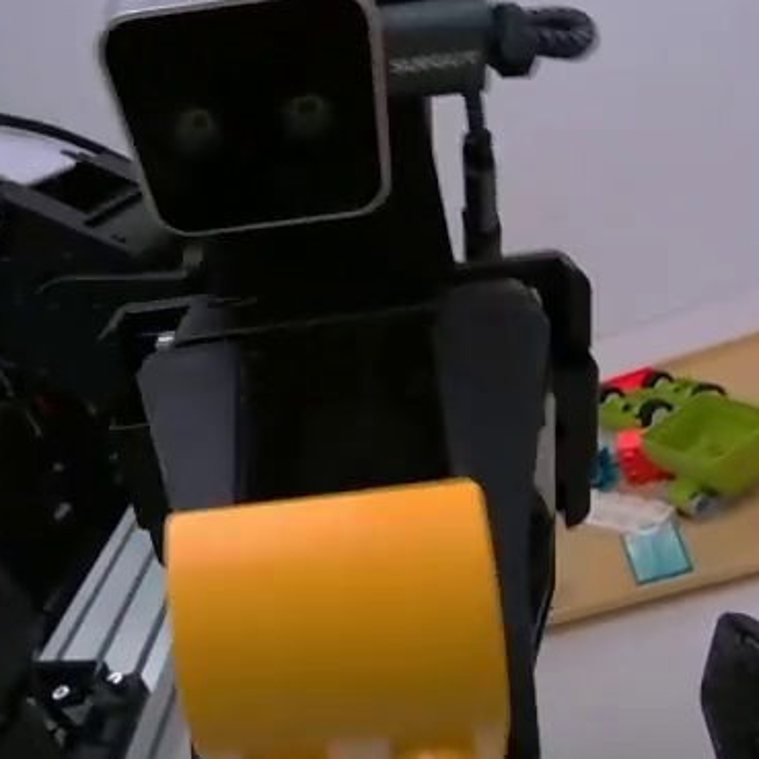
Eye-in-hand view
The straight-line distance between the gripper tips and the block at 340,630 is 2.3 cm.
